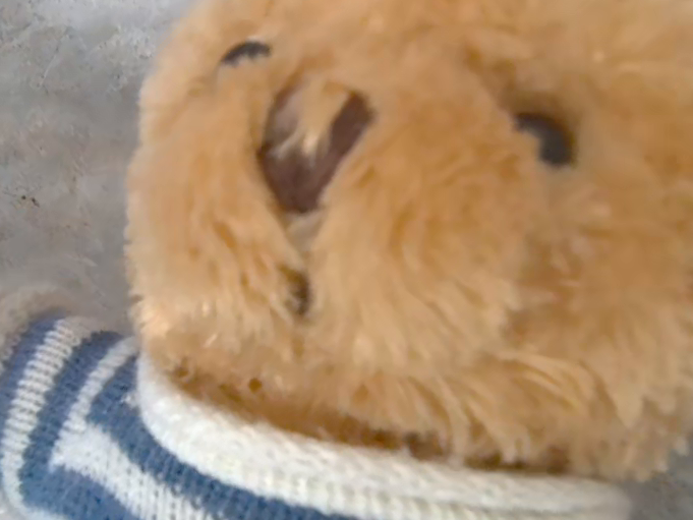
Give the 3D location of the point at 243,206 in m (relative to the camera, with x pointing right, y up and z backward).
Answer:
(-0.016, 0.007, -0.103)

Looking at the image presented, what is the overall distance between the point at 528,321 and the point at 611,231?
1.8cm

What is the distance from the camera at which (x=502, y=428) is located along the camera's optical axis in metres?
0.097

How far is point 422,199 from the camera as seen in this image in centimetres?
10.0

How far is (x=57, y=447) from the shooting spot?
0.123 m

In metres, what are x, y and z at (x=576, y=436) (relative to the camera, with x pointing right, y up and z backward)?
(0.033, -0.024, -0.098)

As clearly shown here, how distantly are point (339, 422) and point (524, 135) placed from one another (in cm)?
4.9

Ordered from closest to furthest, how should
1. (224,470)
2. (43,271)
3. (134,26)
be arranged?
(224,470), (43,271), (134,26)

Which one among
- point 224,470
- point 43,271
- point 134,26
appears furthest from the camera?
point 134,26

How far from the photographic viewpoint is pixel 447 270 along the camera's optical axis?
0.098 metres

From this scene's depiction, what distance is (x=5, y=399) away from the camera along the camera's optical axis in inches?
5.24

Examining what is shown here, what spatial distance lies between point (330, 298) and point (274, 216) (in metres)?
0.014

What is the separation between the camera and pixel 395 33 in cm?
10.9

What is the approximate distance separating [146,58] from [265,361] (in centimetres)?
18.3

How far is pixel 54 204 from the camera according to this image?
9.57 inches

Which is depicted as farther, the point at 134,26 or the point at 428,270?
the point at 134,26

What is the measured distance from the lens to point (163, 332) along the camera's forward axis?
10.6 centimetres

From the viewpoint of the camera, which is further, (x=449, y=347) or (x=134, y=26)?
(x=134, y=26)

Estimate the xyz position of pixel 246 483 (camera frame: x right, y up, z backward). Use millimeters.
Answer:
(-15, -30, -95)

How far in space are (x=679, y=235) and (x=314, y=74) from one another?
5.9 cm

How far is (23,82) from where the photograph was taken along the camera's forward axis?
0.873 ft

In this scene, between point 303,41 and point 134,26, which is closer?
point 303,41
